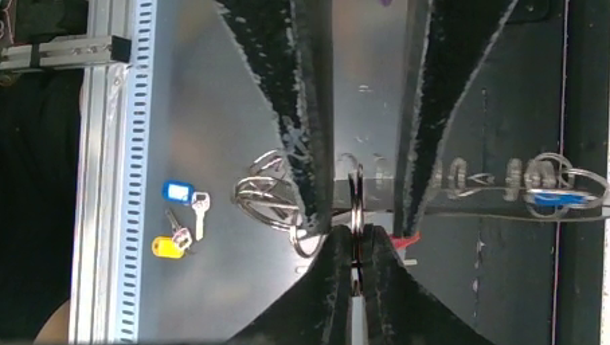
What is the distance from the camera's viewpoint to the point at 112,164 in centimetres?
73.8

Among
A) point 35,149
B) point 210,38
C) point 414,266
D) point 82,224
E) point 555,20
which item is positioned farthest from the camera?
point 35,149

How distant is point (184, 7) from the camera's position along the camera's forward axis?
67.7 cm

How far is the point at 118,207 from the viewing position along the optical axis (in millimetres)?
727

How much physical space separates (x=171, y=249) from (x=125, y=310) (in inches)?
4.28

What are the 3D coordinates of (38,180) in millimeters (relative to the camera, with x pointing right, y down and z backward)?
(-418, 12, -959)

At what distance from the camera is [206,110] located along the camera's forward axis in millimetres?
653

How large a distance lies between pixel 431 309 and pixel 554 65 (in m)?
0.415

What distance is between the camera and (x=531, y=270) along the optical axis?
17.87 inches

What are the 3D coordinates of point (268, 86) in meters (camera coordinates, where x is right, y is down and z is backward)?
(-0.007, -0.016, -0.109)

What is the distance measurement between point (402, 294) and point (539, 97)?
40.6 cm

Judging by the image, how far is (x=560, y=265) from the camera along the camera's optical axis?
44.1 cm

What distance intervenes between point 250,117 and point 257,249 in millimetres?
138

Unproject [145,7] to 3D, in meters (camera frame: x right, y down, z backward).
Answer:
(-0.189, -0.198, -0.713)

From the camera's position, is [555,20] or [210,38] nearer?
[555,20]

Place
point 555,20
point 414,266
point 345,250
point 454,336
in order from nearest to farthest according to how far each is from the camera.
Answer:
point 454,336 → point 345,250 → point 555,20 → point 414,266

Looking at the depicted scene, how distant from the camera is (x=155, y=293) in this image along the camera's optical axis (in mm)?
689

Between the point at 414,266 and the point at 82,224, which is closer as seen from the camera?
the point at 414,266

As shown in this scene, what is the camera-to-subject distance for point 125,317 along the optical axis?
714 mm

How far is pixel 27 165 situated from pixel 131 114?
12.97 inches

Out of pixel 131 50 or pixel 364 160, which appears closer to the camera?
pixel 364 160

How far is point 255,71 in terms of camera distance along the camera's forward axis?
0.349 feet

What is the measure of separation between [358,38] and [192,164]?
240 mm
